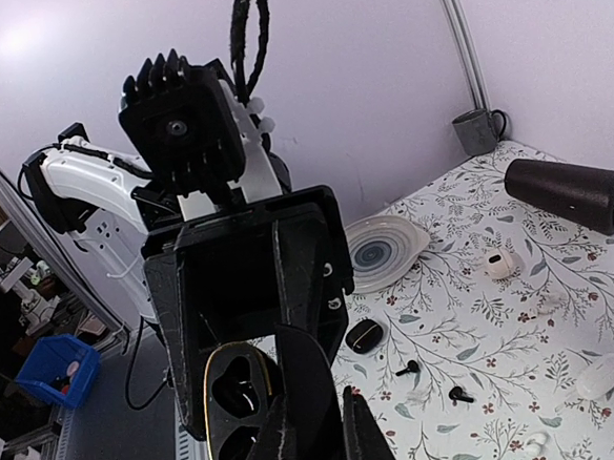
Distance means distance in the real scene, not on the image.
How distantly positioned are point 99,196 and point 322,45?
50.3 cm

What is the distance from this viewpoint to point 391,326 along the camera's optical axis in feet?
1.659

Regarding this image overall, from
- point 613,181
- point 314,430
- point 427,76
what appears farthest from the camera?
point 427,76

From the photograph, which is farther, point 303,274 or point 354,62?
point 354,62

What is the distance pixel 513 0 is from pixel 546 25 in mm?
80

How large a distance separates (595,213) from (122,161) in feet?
2.006

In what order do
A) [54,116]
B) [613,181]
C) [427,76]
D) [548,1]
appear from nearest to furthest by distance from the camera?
[613,181] < [548,1] < [54,116] < [427,76]

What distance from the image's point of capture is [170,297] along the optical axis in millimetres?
143

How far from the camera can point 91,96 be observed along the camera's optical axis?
55.8 cm

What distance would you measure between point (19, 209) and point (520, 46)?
1059 mm

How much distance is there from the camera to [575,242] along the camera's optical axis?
442mm

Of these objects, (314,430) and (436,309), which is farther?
(436,309)

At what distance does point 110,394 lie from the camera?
64.9 cm

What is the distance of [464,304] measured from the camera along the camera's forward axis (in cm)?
47.3

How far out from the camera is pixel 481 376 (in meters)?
0.377

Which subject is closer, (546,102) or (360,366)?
(360,366)

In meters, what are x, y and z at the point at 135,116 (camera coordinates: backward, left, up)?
(-0.110, 0.059, 0.039)

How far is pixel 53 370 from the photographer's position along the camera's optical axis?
2.523 feet

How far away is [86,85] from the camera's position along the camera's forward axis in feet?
1.793

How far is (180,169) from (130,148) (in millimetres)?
578

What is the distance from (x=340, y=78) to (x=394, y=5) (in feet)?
0.652

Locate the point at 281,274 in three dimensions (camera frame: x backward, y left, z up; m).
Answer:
(-0.139, 0.010, -0.017)

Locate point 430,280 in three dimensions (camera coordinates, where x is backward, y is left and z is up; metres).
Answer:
(-0.537, -0.194, -0.080)
